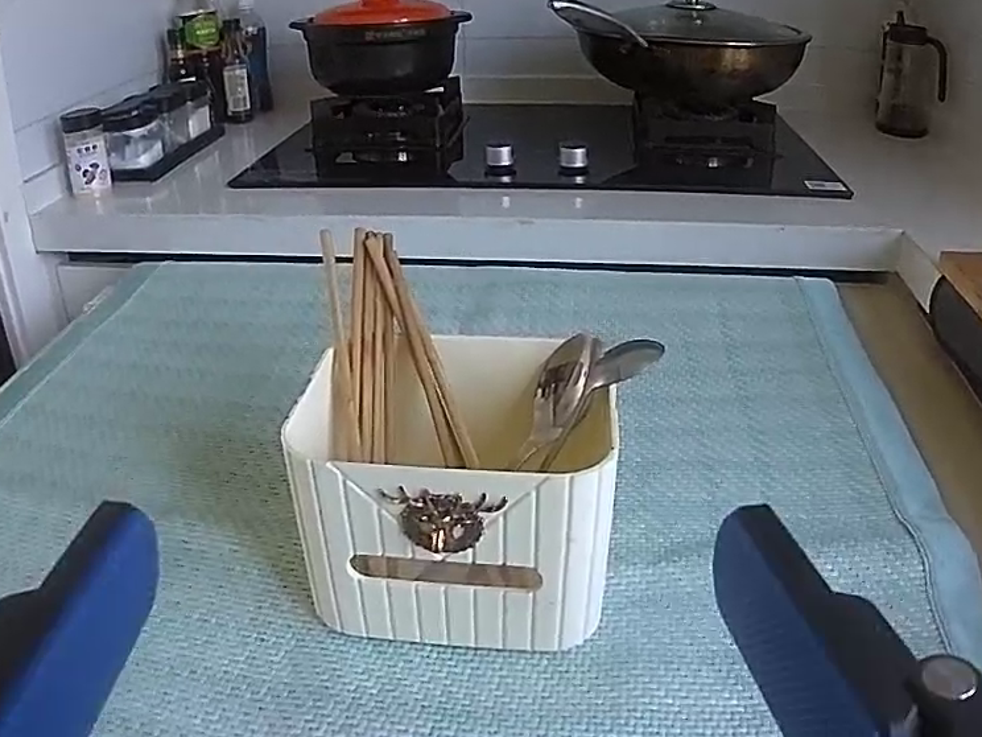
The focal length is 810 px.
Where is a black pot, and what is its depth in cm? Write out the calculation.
Location: (404, 57)
Endpoints: (309, 59), (456, 52)
Size in pixels = sqrt((456 - 309)**2 + (59 - 52)**2) = 147 px
Physical size ~ 19.8 cm
Distance from the camera = focal length * physical size / size in pixels = 810 * 19.8 / 147 = 109.1 cm
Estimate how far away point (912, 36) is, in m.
1.039
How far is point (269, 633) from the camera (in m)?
0.423
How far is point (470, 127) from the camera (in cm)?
116.9
